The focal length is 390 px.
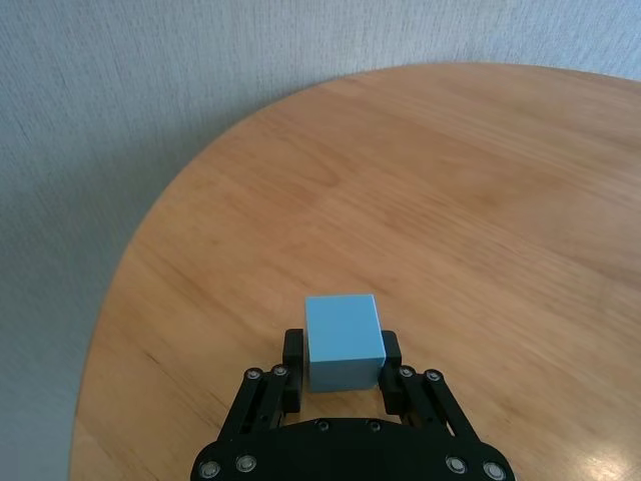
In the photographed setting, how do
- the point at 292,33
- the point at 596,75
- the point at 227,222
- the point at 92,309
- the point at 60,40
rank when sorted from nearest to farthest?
the point at 227,222, the point at 60,40, the point at 292,33, the point at 596,75, the point at 92,309

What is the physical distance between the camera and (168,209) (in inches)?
9.84

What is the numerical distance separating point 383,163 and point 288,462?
0.748 feet

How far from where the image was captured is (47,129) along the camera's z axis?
318 millimetres

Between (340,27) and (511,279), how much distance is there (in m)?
0.27

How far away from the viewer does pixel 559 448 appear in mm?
159

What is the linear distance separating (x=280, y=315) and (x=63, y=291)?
0.35 m

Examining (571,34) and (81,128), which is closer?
(81,128)

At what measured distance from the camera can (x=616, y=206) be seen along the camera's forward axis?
26.5 cm

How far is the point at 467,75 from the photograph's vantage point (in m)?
0.40

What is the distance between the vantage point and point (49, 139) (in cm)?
32.4

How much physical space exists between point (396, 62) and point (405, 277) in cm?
28.3

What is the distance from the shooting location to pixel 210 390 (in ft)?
0.56

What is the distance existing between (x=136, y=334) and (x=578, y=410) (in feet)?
0.67

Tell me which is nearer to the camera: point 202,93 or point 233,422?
point 233,422

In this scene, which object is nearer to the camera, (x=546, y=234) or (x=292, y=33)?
(x=546, y=234)

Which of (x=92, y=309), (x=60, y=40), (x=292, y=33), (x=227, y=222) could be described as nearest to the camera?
(x=227, y=222)

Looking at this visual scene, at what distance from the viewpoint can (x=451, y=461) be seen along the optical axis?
104 mm

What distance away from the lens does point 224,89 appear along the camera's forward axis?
1.169 ft

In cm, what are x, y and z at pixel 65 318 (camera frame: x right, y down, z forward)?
(-29.7, 8.7, 46.3)

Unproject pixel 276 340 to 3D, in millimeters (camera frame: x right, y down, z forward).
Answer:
(-19, 46, 189)

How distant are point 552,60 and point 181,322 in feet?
1.81

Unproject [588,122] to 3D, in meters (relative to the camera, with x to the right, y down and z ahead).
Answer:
(0.240, -0.107, 0.342)
